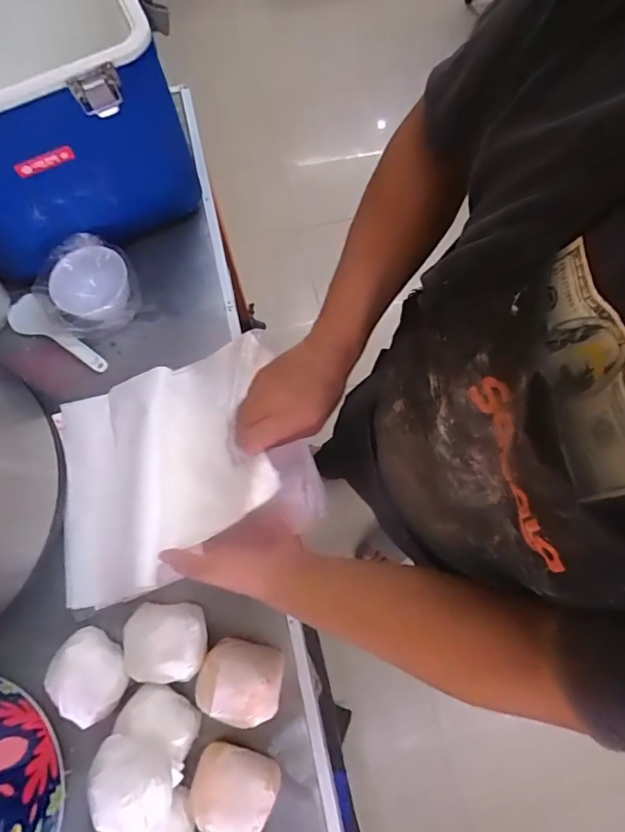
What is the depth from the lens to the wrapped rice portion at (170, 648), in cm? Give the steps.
Opposite edges: (122, 643), (207, 643)
True size parallel to the image plane ≈ 9.1 cm
Size in the image = 207 - 122 = 85 px
Focal length ≈ 500 px
Depth = focal length × true size / size in the image = 500 × 9.1 / 85 = 53.5 cm
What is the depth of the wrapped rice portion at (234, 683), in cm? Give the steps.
Opposite edges: (239, 638), (239, 729)
True size parallel to the image plane ≈ 9.5 cm
Size in the image = 729 - 638 = 91 px
Depth = focal length × true size / size in the image = 500 × 9.5 / 91 = 52.2 cm
